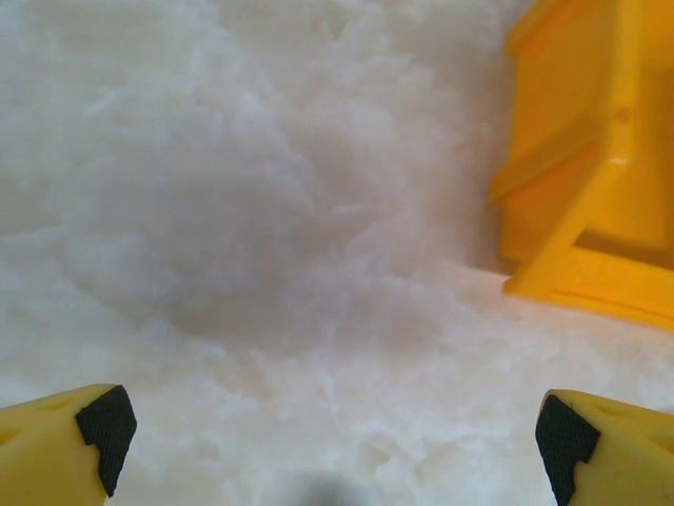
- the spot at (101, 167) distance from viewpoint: 17.5 centimeters
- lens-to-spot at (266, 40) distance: 20.4 centimeters
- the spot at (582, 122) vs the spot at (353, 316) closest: The spot at (582, 122)
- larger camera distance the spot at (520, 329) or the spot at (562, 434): The spot at (520, 329)
